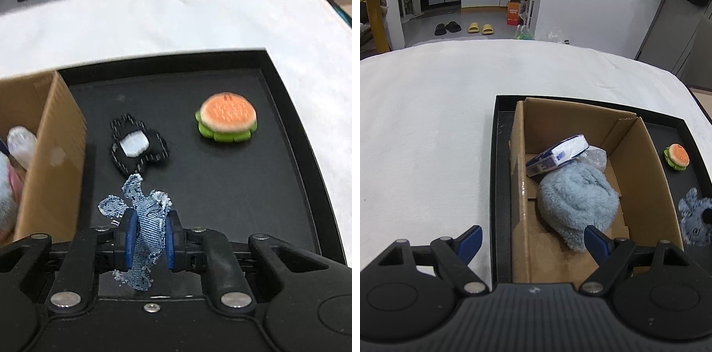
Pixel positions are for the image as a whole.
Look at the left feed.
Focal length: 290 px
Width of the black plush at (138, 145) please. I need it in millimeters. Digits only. 51
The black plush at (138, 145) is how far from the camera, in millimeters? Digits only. 281
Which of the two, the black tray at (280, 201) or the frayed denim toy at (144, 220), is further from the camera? black tray
